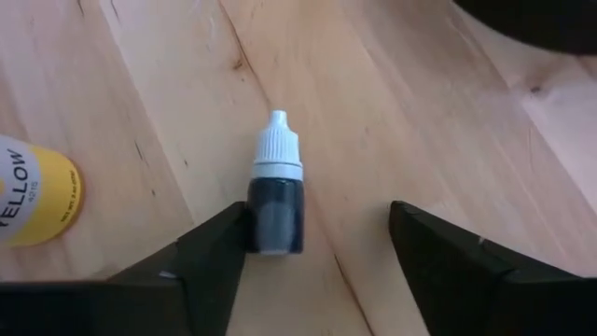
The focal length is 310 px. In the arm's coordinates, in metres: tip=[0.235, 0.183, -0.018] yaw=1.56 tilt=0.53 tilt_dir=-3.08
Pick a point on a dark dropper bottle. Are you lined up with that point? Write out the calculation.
Dark dropper bottle: at (275, 195)
Spot straight below the gripper: (326, 216)
Offset right in the image ≈ -0.016 m
Offset up in the image ≈ 0.006 m
Image right, in the arm's axes = (cos(yaw), sin(yaw)) = (cos(1.56), sin(1.56)) = (0.011, 1.000)
Image up, in the arm's axes = (-sin(yaw), cos(yaw)) = (-1.000, 0.011)
Move = offset right × image right + offset up × image up = -0.016 × (0.011, 1.000) + 0.006 × (-1.000, 0.011) = (-0.006, -0.016) m
New position = tip + move = (0.235, 0.183) + (-0.006, -0.016) = (0.229, 0.167) m
Distance to move = √((-0.006)² + (-0.016)²) = 0.017 m
Lined up (within 0.02 m)? 0.017 < 0.02, so yes
